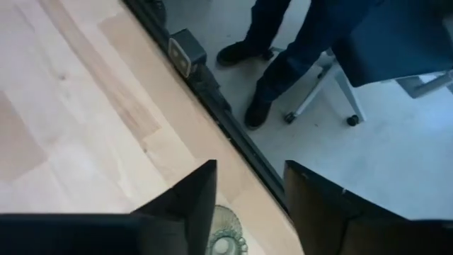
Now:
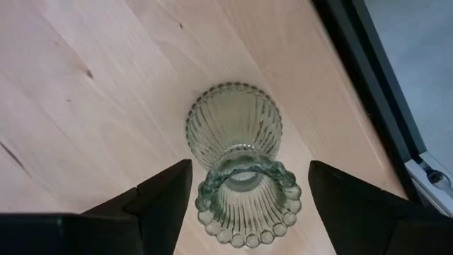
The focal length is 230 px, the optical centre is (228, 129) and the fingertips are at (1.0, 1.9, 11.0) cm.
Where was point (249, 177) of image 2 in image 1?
[225, 251]
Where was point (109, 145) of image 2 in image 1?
out of view
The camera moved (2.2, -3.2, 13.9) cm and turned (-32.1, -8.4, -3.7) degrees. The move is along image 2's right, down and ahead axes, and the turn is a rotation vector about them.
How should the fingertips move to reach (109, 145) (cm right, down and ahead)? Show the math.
Same point in image 1: out of view, so can't triangulate
Depth ≈ 17.2 cm
Right of the camera = (x - centre x) * depth / focal length = (109 - 228) * 17.2 / 230 = -8.9 cm
Down from the camera = (y - centre y) * depth / focal length = (145 - 129) * 17.2 / 230 = 1.2 cm
From the fingertips = (right, down, depth) - fingertips = (-8.9, 1.2, 17.2) - (1.0, 1.9, 11.0) = (-9.9, -0.7, 6.2) cm
Between the fingers? no
